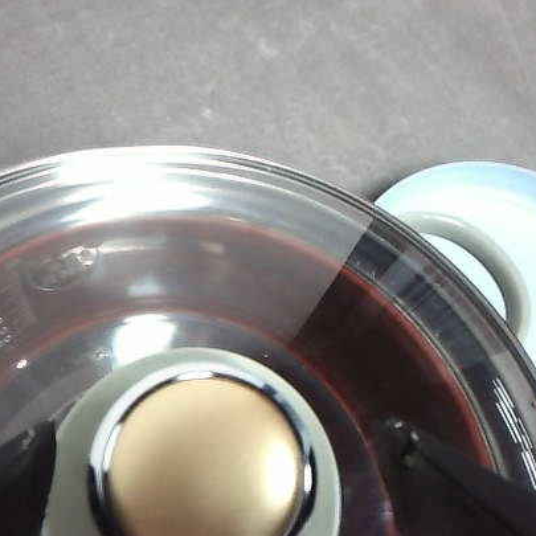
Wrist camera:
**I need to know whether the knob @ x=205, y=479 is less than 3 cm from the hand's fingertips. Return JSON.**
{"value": true}

